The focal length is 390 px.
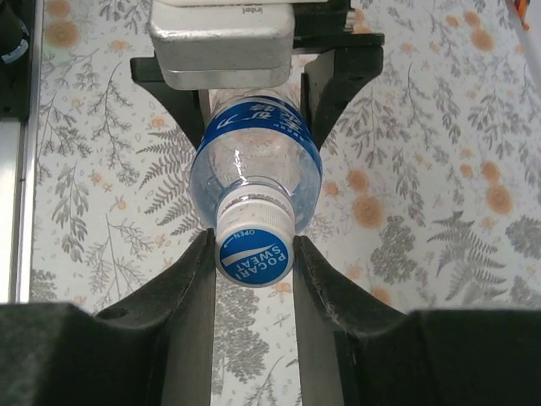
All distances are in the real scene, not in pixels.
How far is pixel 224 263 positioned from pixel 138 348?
0.091 meters

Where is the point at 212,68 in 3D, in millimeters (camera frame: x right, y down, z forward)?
(-18, -41, 119)

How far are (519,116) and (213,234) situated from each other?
0.608 meters

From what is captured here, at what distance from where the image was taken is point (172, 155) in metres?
0.457

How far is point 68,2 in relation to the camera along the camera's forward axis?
0.485 meters

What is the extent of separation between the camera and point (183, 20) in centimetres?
10.7

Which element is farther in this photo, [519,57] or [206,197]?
[519,57]

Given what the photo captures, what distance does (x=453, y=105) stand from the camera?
56.6 centimetres

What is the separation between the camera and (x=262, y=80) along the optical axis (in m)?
0.125

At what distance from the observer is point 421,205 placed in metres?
0.508

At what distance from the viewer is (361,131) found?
52.1 cm

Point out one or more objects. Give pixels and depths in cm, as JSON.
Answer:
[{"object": "cap", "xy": [254, 244], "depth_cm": 13.7}]

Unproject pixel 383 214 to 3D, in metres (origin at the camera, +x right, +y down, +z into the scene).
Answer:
(0.141, 0.014, 0.493)

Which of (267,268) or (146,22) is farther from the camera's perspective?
(146,22)

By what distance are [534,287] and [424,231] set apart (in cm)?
16.2

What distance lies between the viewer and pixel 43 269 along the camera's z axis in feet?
1.299

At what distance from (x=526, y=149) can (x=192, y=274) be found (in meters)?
0.619

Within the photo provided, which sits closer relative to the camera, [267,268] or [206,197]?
[267,268]
